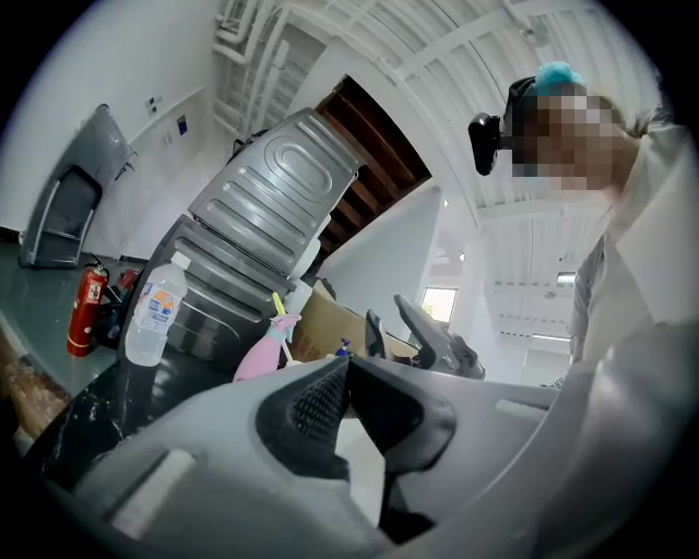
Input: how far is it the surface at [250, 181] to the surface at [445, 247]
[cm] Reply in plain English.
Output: The 3D distance between the surface at [250, 181] and the surface at [445, 247] comes to 255.9 cm.
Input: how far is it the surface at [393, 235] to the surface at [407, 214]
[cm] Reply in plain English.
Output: The 3D distance between the surface at [393, 235] and the surface at [407, 214] comes to 31.7 cm.
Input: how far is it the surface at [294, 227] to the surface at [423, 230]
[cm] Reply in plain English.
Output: The 3D distance between the surface at [294, 227] and the surface at [423, 230] comes to 124.9 cm.
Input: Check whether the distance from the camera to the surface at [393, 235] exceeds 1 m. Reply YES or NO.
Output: YES
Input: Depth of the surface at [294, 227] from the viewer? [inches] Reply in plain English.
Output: The camera is separated from the surface at [294, 227] by 27.1 in.
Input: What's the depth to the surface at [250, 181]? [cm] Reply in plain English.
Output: The depth of the surface at [250, 181] is 56.2 cm.
